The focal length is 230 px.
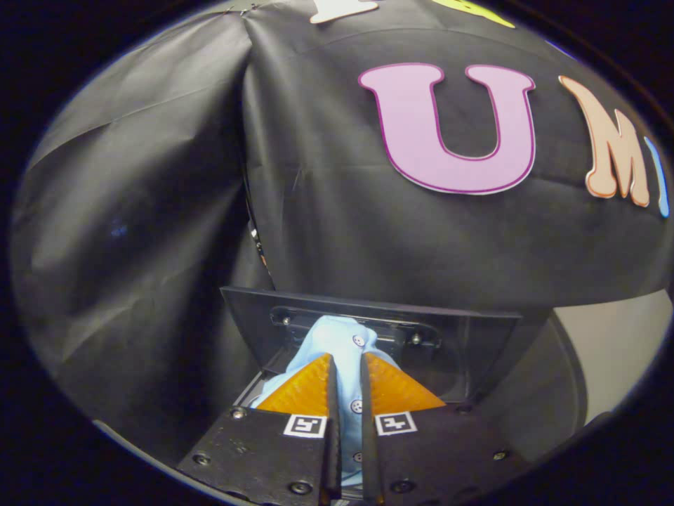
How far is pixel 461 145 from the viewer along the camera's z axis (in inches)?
11.67

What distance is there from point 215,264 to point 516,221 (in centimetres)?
56.3

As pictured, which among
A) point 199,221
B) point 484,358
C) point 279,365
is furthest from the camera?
point 199,221

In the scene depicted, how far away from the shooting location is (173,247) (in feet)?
1.085

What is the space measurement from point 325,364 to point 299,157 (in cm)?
39.4

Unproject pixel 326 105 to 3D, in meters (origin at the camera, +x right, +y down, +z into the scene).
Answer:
(-0.025, -0.304, 0.331)

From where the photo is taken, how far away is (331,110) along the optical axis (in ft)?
1.104

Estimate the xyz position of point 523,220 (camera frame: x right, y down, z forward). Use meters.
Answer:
(0.323, -0.071, 0.301)

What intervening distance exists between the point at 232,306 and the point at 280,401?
0.217 m

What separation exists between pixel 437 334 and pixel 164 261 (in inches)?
16.65

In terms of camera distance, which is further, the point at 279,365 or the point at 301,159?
the point at 301,159

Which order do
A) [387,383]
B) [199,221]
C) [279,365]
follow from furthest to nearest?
[199,221] > [279,365] > [387,383]

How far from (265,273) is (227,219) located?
16.3 centimetres

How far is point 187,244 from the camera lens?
350mm

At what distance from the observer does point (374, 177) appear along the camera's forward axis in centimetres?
38.5

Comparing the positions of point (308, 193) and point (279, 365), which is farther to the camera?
point (308, 193)

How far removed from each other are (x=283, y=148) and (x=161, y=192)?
0.235 m

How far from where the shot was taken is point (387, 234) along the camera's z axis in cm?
41.9

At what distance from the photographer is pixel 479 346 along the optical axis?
18.0 centimetres

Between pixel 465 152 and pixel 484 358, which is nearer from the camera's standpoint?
pixel 484 358

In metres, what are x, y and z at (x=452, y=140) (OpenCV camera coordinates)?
(0.183, -0.215, 0.298)

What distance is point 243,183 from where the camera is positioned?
1.389ft

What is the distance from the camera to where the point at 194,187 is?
1.098 feet
